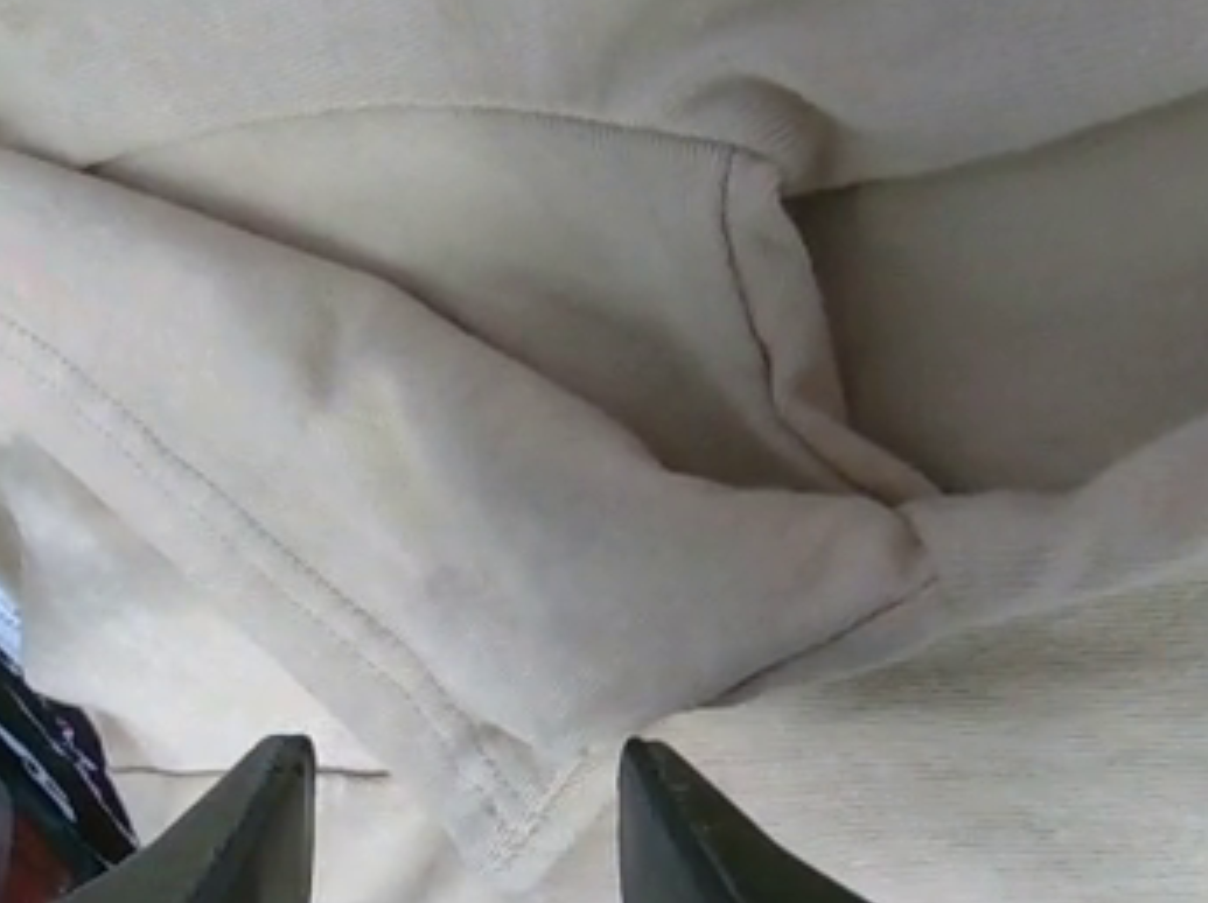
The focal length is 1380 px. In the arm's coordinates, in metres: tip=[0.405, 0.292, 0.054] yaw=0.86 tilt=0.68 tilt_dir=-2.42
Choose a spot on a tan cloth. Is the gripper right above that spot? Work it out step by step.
Tan cloth: at (873, 274)
Spot straight below the gripper: (548, 689)
Error right in the picture ≈ 0.019 m
Error up in the picture ≈ 0.050 m
Picture right, in the arm's axes = (cos(yaw), sin(yaw)) = (cos(0.86), sin(0.86)) = (0.652, 0.758)
Picture up, in the arm's axes = (-sin(yaw), cos(yaw)) = (-0.758, 0.652)
Move = error right × picture right + error up × picture up = 0.019 × (0.652, 0.758) + 0.050 × (-0.758, 0.652) = (-0.026, 0.047) m
New position = tip + move = (0.405, 0.292) + (-0.026, 0.047) = (0.379, 0.339) m
Distance to move = √((-0.026)² + 0.047²) = 0.054 m
Lined up (within 0.02 m)? 0.054 ≥ 0.02, so no
